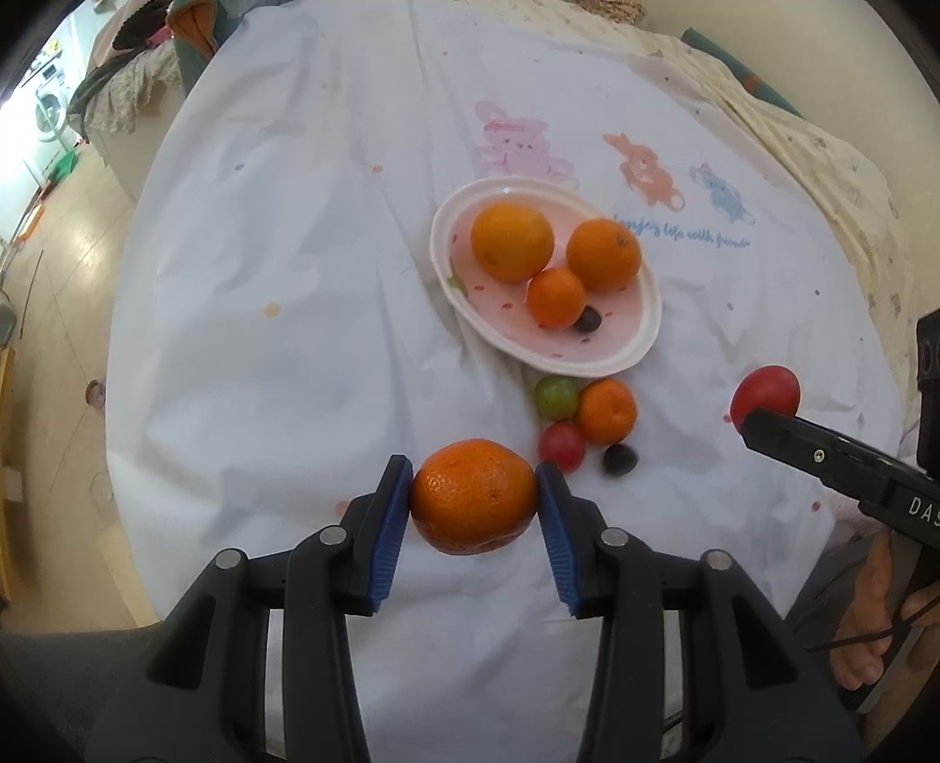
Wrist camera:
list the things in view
oranges, grape-like fruits, oval bowl, white tablecloth, grippers, a hand
will need to grip the green grape located at (x=554, y=397), how wide is it
A rough figure will do.
3 cm
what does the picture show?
A black gripper with blue pads holds an orange fruit over a white cloth, with a pink and white bowl of fruit ahead, more small fruit beside it, and a second hand-held gripper at the right near a red item.
